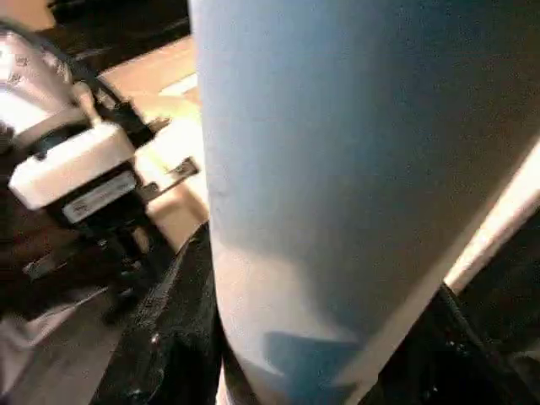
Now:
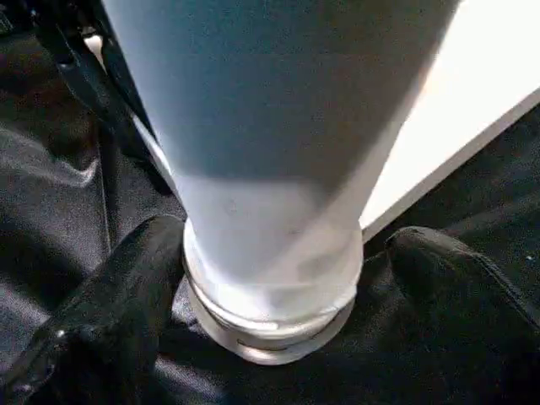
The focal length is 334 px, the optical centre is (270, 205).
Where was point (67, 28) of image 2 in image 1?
[119, 228]
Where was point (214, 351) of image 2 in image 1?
out of view
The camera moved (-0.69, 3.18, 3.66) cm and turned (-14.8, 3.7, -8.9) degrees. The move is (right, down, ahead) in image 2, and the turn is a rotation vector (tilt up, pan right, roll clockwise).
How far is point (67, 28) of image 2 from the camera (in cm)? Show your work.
Same point in image 1: (119, 228)
Lens distortion: small
Corrected for the turn = (119, 228) rotated by (14.8, -3.7, 8.9) degrees = (93, 113)
Shift in y = 113 − 28 = 85 px
Pixels from centre = 113 − 205 = -92 px
Depth = (focal length × move down − pixels from centre × move ahead) / shift = (334 × 3.18 − (-92) × 3.66) / 85 = (1062.12 − (-336.72)) / 85 = 1398.84 / 85 = 16.5 cm
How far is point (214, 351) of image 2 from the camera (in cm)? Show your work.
Same point in image 1: out of view, so can't triangulate
Estimated depth ≈ 15.5 cm
